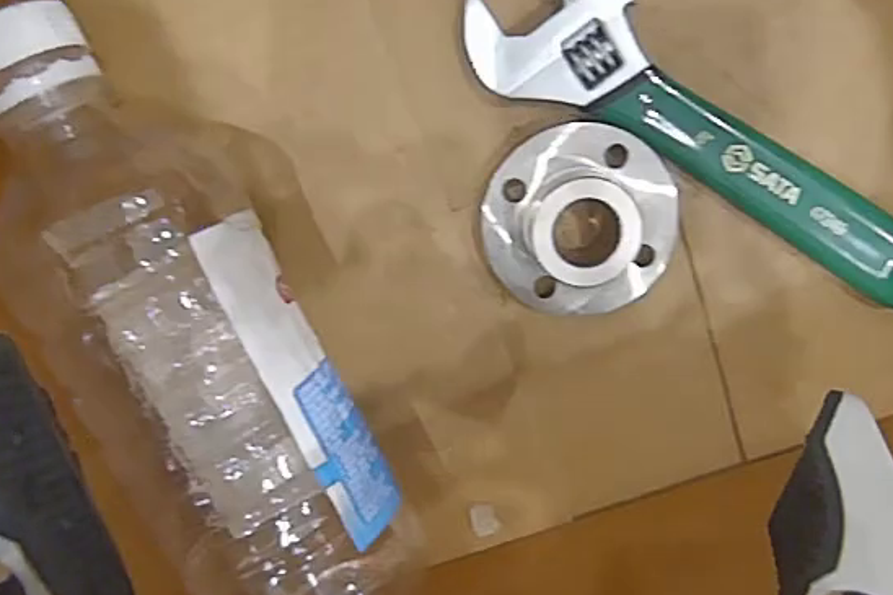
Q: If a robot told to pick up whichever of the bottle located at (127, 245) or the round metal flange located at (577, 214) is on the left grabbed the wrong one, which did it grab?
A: The round metal flange.
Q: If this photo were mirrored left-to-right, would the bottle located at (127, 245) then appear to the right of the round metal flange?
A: Yes.
